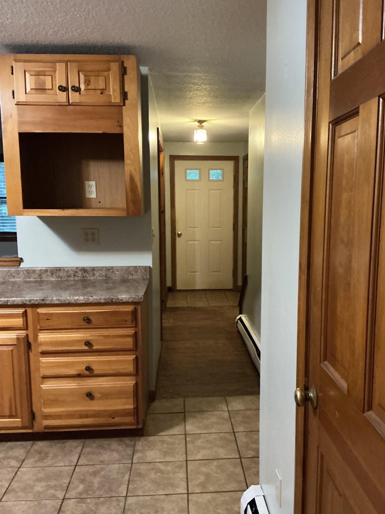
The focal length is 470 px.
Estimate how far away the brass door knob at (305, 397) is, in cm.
126.3
